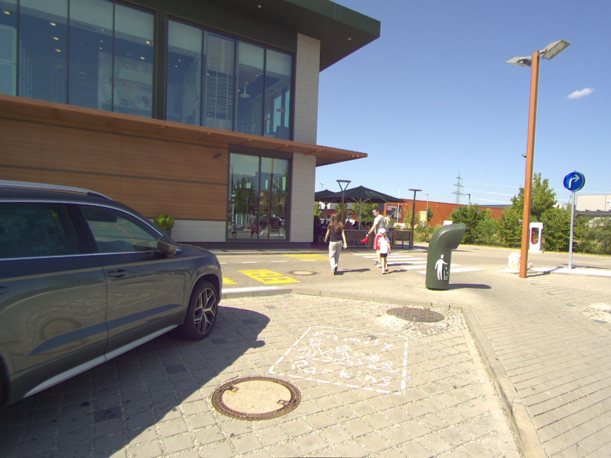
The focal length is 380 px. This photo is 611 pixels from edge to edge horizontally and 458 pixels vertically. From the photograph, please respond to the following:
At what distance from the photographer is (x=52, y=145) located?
11810 millimetres

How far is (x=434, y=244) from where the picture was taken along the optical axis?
761cm

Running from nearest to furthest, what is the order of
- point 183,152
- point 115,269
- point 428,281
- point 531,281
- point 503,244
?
point 115,269 < point 428,281 < point 531,281 < point 183,152 < point 503,244

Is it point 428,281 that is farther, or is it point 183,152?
point 183,152

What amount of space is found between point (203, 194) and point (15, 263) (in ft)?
39.2

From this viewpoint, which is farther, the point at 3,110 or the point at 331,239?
the point at 3,110

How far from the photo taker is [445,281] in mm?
8569

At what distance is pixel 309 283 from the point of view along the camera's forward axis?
7.84 m

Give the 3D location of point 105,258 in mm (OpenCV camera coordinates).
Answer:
(-1628, 235, 3148)

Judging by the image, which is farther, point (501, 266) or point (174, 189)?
point (174, 189)

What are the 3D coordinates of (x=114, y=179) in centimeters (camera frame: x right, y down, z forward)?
(-629, -157, 1269)

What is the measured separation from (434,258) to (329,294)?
241cm

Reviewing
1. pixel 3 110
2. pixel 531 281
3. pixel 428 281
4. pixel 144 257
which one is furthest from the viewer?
pixel 3 110

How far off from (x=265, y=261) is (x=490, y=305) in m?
6.86

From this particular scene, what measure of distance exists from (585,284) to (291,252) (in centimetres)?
901

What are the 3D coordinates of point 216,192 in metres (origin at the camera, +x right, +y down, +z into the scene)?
(-3.36, -1.32, 14.37)

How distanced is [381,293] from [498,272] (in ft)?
16.6

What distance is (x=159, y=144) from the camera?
13289 millimetres

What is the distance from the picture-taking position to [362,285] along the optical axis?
760 centimetres

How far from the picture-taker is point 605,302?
691 cm

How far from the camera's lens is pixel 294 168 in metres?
15.9

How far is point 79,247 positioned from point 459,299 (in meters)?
5.86

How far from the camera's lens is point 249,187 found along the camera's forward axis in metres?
35.7
